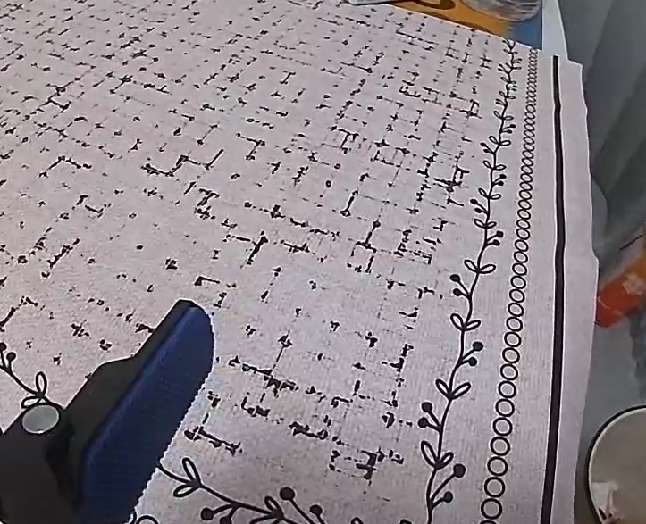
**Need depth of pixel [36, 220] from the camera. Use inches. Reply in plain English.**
Seen from the camera, pixel [36, 220] lies at a depth of 12.6 in.

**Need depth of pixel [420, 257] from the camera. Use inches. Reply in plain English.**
Seen from the camera, pixel [420, 257] lies at a depth of 13.5 in.

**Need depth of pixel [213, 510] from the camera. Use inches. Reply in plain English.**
Seen from the camera, pixel [213, 510] lies at a depth of 8.8 in.

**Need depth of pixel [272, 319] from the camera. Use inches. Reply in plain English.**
Seen from the camera, pixel [272, 319] lies at a depth of 11.8 in.

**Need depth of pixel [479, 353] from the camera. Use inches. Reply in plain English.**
Seen from the camera, pixel [479, 353] lies at a depth of 11.7 in.

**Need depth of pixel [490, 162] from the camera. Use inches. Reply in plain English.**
Seen from the camera, pixel [490, 162] lies at a depth of 16.7 in.

